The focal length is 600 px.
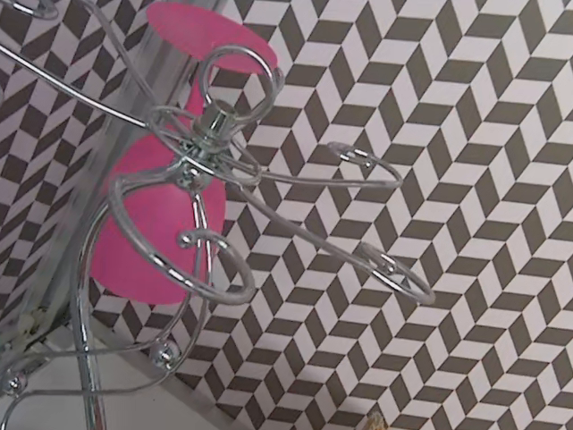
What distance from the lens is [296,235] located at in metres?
0.523

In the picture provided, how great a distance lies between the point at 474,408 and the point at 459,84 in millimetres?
271

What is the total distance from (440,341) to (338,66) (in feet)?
0.770

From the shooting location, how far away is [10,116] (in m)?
0.420

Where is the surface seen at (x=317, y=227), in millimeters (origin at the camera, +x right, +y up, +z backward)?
(32, -11, -515)

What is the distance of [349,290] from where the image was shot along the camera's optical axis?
523mm

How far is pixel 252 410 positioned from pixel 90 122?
0.935 ft

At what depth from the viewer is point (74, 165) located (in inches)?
20.56

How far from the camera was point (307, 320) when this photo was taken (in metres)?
0.546

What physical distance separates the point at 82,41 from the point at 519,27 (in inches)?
11.76

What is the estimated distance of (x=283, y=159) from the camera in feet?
1.664

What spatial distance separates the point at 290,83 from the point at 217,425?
1.066ft

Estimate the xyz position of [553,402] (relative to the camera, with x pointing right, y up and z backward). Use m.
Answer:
(0.236, -0.155, -0.491)

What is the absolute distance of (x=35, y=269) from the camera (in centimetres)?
59.2

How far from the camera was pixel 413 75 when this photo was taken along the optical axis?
449mm

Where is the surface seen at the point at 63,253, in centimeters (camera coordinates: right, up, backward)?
(-18.7, -3.3, -58.2)

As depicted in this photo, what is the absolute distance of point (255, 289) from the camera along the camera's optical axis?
21.73 inches

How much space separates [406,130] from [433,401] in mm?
233
